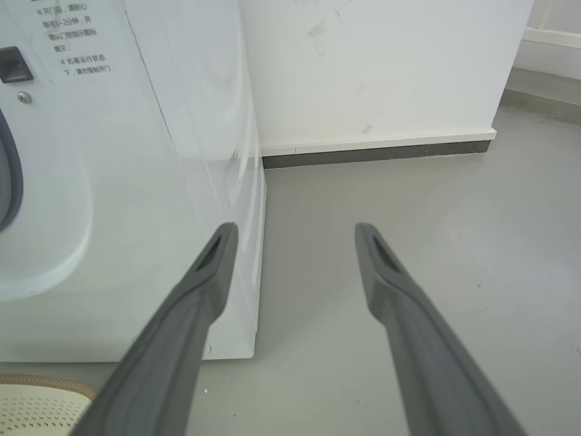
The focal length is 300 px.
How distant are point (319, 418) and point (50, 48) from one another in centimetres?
52.3

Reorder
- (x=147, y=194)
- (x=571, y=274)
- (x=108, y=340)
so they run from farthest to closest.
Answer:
(x=571, y=274) → (x=108, y=340) → (x=147, y=194)

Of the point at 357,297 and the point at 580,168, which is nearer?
the point at 357,297

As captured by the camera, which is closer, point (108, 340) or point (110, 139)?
point (110, 139)

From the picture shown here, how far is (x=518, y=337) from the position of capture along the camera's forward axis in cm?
50.8

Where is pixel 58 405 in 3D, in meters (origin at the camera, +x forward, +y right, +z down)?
(0.389, -0.313, 0.253)

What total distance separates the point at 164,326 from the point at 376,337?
52.9cm

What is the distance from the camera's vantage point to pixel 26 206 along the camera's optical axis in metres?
0.29

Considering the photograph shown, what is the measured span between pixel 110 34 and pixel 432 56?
75.9 cm

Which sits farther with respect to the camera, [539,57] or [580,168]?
[539,57]

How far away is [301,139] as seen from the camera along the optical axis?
2.867ft

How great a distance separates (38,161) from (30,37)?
119 millimetres

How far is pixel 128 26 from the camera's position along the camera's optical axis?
170 mm

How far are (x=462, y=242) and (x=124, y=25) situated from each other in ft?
2.36

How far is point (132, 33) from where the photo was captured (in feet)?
0.57

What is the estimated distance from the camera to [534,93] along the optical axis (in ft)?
3.45

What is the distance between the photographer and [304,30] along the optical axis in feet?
2.24

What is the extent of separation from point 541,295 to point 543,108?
84.2cm

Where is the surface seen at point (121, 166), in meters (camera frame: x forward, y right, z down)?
(0.233, -0.132, -0.040)

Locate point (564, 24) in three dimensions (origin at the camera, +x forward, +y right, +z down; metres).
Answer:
(1.028, 1.008, -0.710)

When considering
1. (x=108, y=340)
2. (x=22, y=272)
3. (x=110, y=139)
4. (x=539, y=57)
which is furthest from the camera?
(x=539, y=57)

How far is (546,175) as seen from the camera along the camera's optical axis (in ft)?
2.65

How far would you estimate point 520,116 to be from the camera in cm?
105.2
